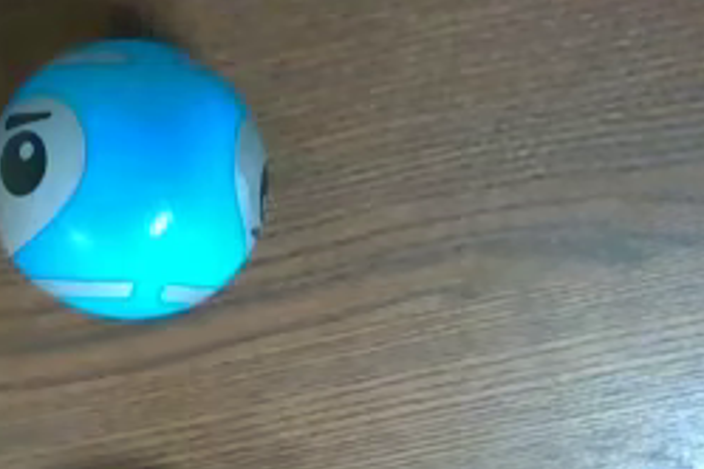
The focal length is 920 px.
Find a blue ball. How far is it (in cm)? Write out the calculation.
Pixel: (125, 168)
Endpoints: (127, 40), (127, 317)
Apparent size = 317 - 40 = 277 px
Actual size ≈ 5.6 cm
Distance = focal length × actual size / apparent size = 920 × 5.6 / 277 = 18.6 cm
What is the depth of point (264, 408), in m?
0.249
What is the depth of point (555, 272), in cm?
23.9
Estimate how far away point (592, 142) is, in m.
0.231
